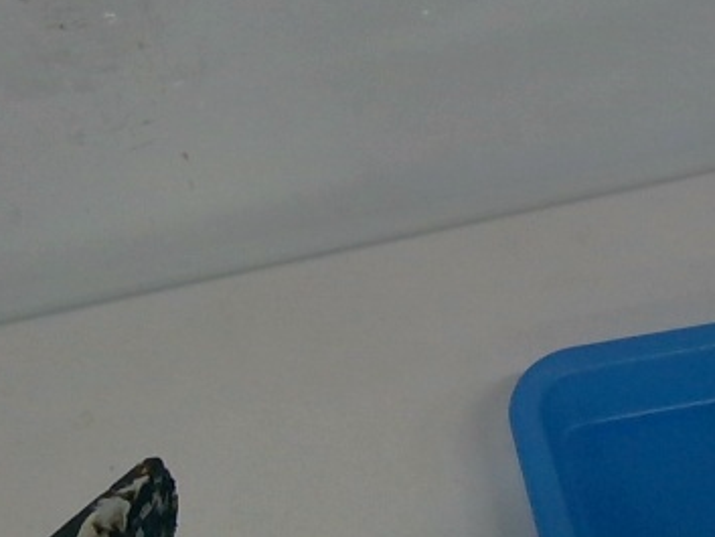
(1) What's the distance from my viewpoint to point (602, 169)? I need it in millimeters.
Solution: 494 millimeters
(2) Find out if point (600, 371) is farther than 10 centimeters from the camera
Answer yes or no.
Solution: yes
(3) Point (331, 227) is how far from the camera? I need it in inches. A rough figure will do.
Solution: 19 inches
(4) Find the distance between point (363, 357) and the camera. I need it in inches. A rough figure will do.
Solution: 16 inches
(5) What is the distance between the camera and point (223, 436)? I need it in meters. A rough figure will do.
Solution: 0.39 meters
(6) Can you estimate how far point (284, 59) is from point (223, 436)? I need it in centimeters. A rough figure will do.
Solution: 20 centimeters
